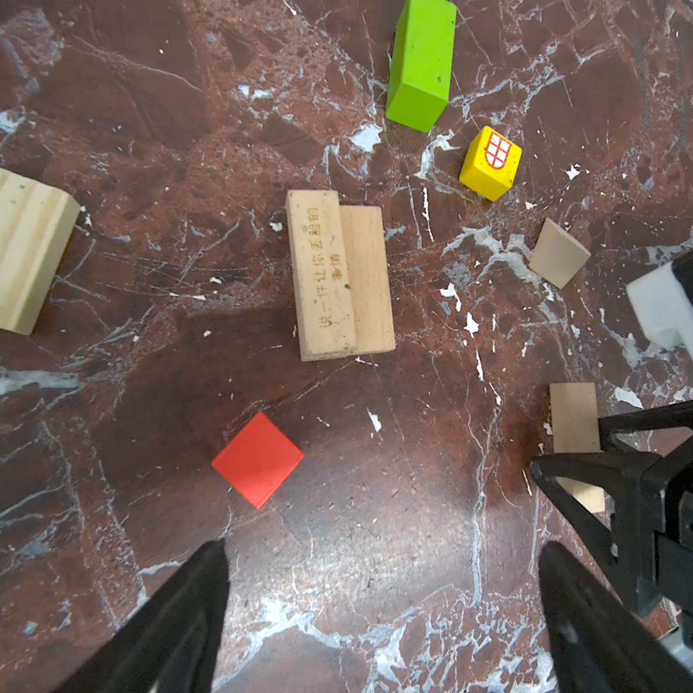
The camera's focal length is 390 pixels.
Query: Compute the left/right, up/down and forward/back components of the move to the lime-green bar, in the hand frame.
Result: right by 0.022 metres / up by 0.121 metres / forward by 0.201 metres
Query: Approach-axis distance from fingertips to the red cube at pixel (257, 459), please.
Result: 0.080 metres
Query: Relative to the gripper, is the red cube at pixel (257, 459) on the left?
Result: yes
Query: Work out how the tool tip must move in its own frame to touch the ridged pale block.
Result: left by 0.157 metres / up by 0.048 metres / forward by 0.100 metres
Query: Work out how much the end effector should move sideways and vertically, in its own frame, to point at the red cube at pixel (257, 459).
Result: left by 0.059 metres / down by 0.039 metres
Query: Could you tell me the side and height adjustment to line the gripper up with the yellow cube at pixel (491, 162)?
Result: right by 0.068 metres / up by 0.074 metres
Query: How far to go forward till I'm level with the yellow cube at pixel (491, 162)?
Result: 0.199 metres
